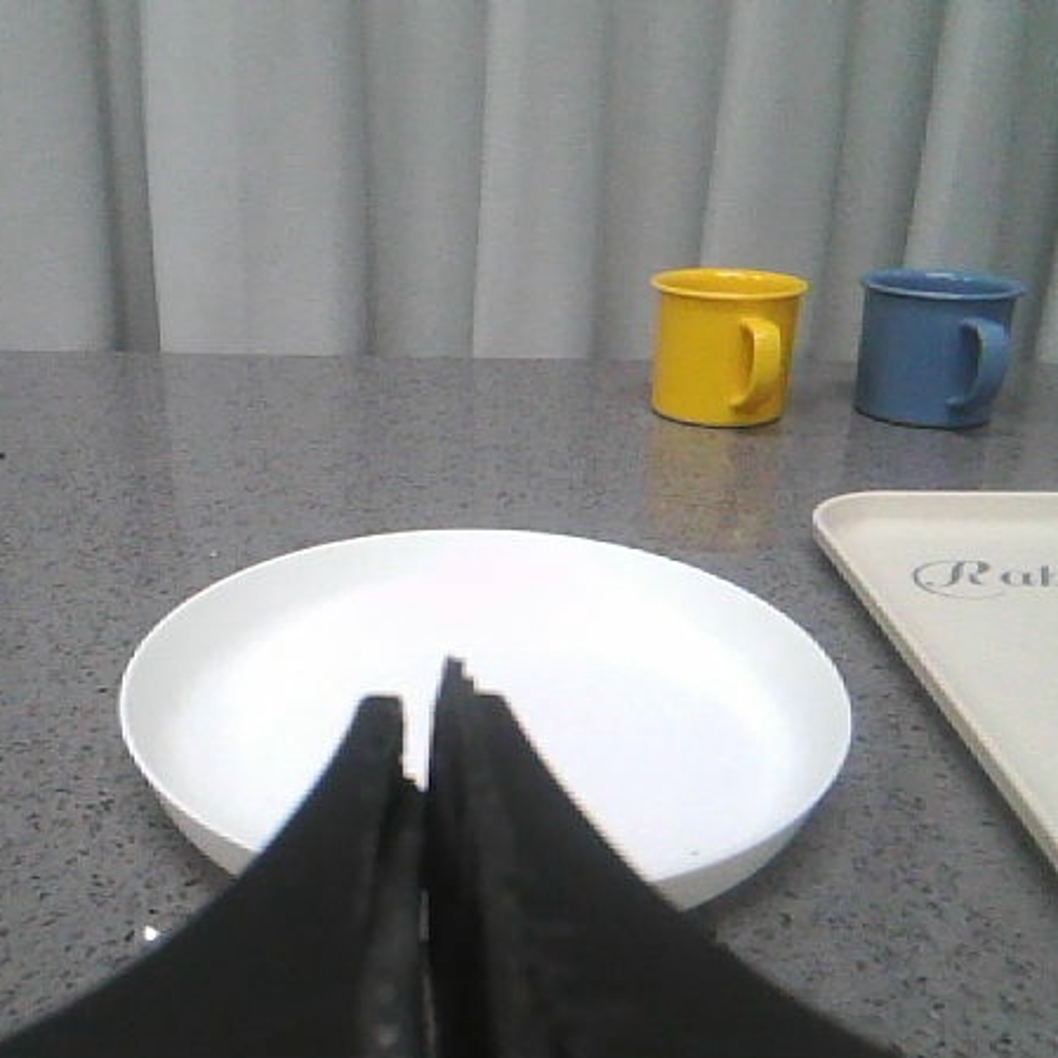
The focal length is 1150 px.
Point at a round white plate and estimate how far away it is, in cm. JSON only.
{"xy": [625, 684], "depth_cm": 33.2}
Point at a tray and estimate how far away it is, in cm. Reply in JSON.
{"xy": [1049, 639], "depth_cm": 35.2}
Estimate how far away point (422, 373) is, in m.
0.690
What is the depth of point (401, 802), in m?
0.106
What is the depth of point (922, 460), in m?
0.532
